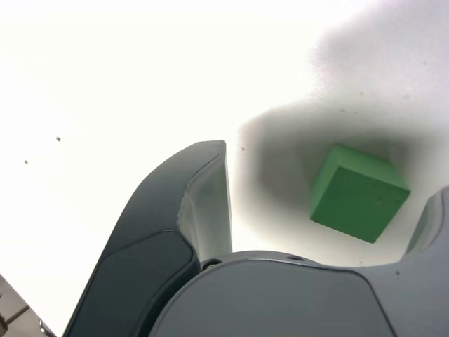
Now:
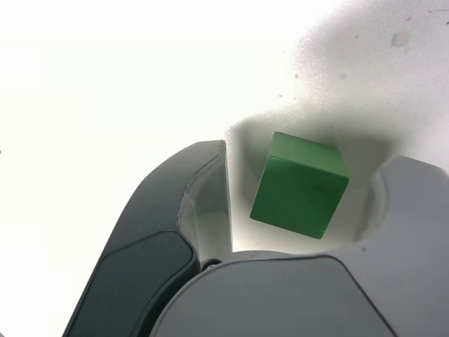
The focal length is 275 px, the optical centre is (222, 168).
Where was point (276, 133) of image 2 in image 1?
[332, 144]
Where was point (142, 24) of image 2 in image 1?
[219, 33]
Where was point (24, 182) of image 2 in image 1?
[77, 169]
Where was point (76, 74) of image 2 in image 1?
[147, 73]
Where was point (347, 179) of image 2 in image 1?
[408, 192]
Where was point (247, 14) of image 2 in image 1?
[323, 33]
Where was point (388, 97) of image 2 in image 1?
[446, 119]
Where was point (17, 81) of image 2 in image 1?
[87, 75]
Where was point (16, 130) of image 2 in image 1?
[78, 120]
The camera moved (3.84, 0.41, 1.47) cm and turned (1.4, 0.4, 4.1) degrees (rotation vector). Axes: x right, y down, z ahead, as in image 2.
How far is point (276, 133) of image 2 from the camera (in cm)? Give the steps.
In image 1: (332, 144)
Lens distortion: small
Without the rotation = (332, 144) rotated by (-1.4, -0.4, -4.1) degrees = (328, 143)
Parallax in x = 328 − 276 = 52 px
Pixels from centre = 328 − 222 = 106 px
Depth = (focal length × move right − pixels from centre × move ahead) ÷ parallax = (275 × 3.84 − 106 × 1.47) ÷ 52 = (1056 − 155.82) ÷ 52 = 900.18 ÷ 52 = 17.3 cm
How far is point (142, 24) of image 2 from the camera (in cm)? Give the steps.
In image 1: (219, 33)
Lens distortion: small
Without the rotation = (219, 33) rotated by (-1.4, -0.4, -4.1) degrees = (208, 42)
Parallax in x = 208 − 142 = 66 px
Pixels from centre = 208 − 222 = -14 px
Depth = (focal length × move right − pixels from centre × move ahead) ÷ parallax = (275 × 3.84 − (-14) × 1.47) ÷ 66 = (1056 − (-20.58)) ÷ 66 = 1076.58 ÷ 66 = 16.3 cm
